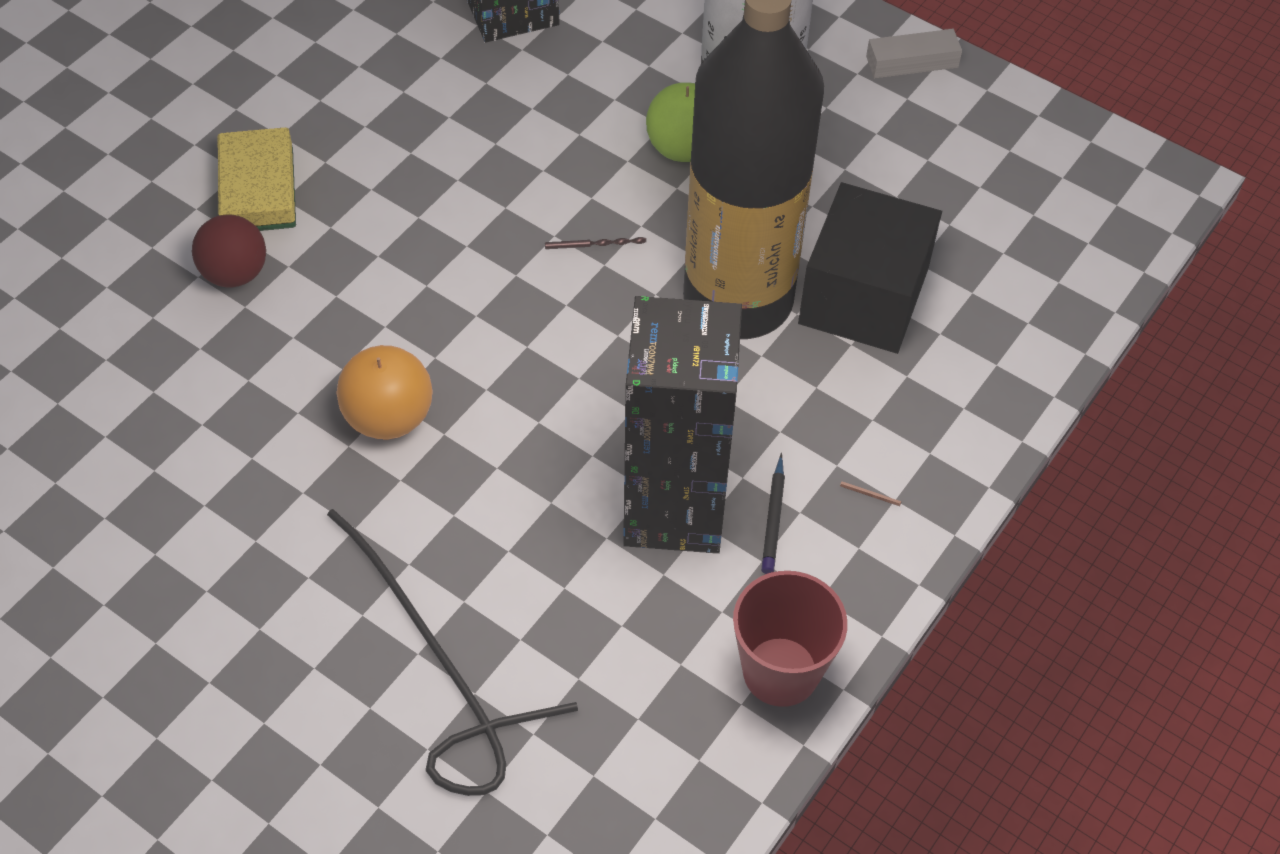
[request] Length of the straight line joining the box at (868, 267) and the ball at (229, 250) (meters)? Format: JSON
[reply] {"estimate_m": 0.49}
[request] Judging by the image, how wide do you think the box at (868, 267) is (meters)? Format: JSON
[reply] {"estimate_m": 0.09}
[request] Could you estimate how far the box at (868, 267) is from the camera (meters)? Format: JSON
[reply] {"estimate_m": 1.30}
